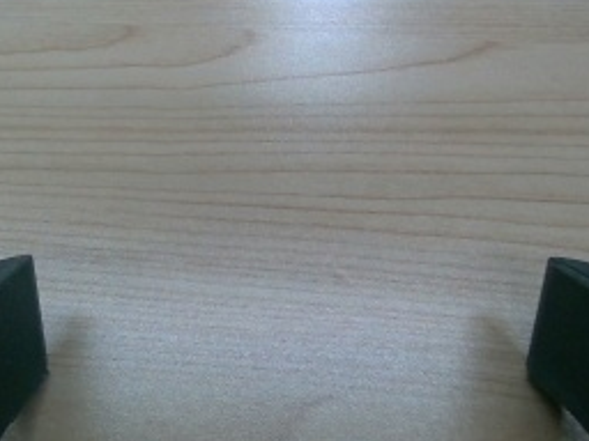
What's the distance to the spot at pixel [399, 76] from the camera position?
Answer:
~13.4 cm
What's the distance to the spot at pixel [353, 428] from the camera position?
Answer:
~9.0 cm
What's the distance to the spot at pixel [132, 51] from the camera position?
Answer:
~13.2 cm
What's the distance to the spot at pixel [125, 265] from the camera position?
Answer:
~10.1 cm
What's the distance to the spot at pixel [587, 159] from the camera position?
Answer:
~12.5 cm
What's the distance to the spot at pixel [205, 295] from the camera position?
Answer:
~10.0 cm
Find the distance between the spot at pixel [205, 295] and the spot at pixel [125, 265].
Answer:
~1.8 cm
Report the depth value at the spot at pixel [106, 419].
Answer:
~8.6 cm
